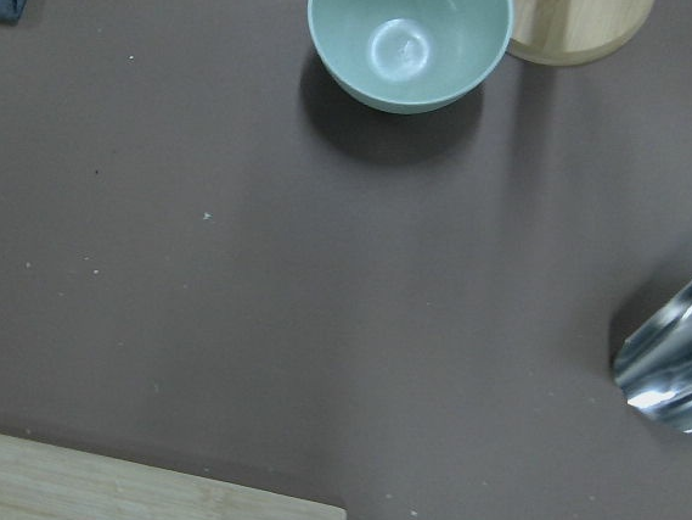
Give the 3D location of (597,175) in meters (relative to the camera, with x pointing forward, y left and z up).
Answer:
(0.409, -0.181, 0.060)

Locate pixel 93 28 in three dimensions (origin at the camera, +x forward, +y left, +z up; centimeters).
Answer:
(42.8, 19.5, 17.8)

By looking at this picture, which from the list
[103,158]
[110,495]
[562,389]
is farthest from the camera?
[103,158]

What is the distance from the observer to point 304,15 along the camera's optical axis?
0.429 m

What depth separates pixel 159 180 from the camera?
1.346 feet

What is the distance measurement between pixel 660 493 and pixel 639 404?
0.060 meters

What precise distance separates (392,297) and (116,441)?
21.5 centimetres

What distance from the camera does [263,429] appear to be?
1.261 feet

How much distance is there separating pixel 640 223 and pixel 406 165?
0.557ft

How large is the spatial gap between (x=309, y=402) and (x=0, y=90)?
331mm

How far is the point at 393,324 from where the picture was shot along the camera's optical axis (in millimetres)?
394

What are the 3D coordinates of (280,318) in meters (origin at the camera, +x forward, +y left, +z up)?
(0.395, 0.046, -0.041)

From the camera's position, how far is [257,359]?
39.1 cm

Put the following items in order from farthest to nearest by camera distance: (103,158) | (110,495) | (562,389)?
(103,158) → (562,389) → (110,495)

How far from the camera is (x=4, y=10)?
1.378 feet

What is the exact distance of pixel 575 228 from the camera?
0.403 metres

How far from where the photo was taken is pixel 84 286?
399 millimetres

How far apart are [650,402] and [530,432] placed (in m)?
0.080

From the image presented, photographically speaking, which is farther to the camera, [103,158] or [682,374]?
[103,158]

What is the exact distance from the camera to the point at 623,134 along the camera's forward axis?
0.413m

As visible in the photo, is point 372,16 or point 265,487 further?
point 372,16

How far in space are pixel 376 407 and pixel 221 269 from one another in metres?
0.145

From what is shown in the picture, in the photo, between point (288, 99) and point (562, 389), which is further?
point (288, 99)
